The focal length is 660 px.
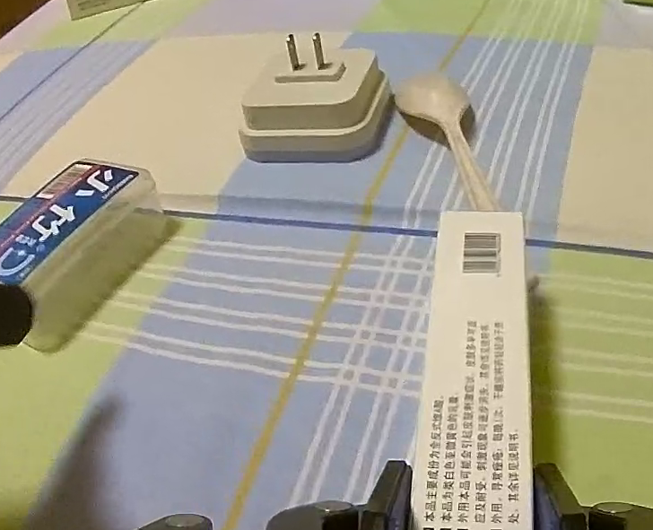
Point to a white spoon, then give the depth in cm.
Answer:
(451, 119), 28.3 cm

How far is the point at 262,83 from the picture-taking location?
307 mm

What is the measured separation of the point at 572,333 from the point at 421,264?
0.062 meters

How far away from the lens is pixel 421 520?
114 mm

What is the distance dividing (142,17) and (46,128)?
0.502ft

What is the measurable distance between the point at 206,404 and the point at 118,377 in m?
0.039

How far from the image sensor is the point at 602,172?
0.859ft

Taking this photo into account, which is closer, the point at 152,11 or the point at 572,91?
the point at 572,91

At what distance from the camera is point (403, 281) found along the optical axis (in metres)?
0.237

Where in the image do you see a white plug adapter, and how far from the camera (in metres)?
(312,106), 0.286 metres

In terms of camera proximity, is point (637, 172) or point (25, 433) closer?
point (25, 433)

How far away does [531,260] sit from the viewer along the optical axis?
233 millimetres

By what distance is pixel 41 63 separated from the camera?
1.543 ft

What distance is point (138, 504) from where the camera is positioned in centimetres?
18.9

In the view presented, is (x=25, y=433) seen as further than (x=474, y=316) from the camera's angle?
Yes

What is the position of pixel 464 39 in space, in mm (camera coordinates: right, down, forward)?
(75, -131, 369)

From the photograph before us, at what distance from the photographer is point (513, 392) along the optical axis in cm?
13.3

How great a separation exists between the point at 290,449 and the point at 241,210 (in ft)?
0.400

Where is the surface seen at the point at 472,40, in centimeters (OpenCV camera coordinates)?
(7.9, -13.0, 36.5)

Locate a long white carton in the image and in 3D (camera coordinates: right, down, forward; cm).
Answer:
(478, 407), at (3.0, 2.9, 13.2)
